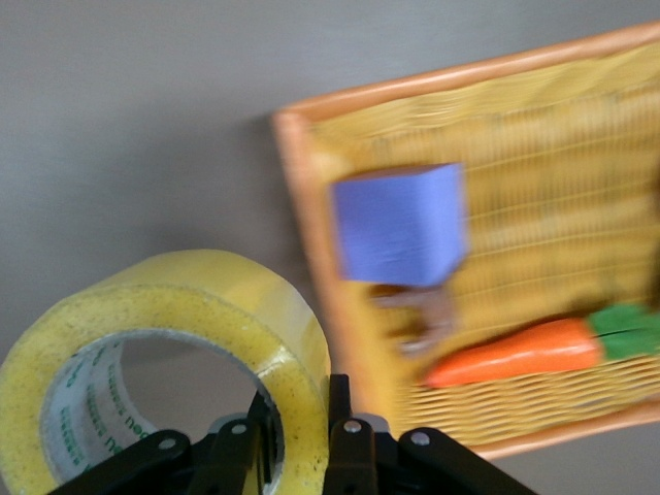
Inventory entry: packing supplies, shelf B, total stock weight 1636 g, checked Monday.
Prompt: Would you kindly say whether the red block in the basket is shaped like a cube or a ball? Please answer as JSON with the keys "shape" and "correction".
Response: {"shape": "cube", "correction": "The block is bluish purple, not red."}

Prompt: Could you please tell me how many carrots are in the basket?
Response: There is one carrot in the basket.

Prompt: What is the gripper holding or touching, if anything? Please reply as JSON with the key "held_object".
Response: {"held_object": "roll of yellowish clear tape"}

Prompt: How far apart, point to point, are the purple cube at pixel (x=401, y=223) and point (x=424, y=348)? Reply in plain English.
Response: The distance of the purple cube at pixel (x=401, y=223) from point (x=424, y=348) is about 13.9 cm.

Prompt: Which lies at the greater depth: point (x=88, y=258) or point (x=179, y=458)? Reply in plain English.
Response: Between point (x=88, y=258) and point (x=179, y=458), the more distant from the lens is point (x=88, y=258).

Prompt: Find the distance between point (x=553, y=105) and the toy carrot at pixel (x=526, y=351). Reply in plain English.
Response: The Euclidean distance from point (x=553, y=105) to the toy carrot at pixel (x=526, y=351) measures 19.2 cm.

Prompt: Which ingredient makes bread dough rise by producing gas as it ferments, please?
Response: Yeast

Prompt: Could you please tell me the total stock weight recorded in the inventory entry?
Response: 1636 g

Prompt: Please tell me whether the purple cube at pixel (x=401, y=223) or the toy carrot at pixel (x=526, y=351) is farther from the camera. Reply in plain English.
Response: For the purple cube at pixel (x=401, y=223) versus the toy carrot at pixel (x=526, y=351), the deeper object is the toy carrot.

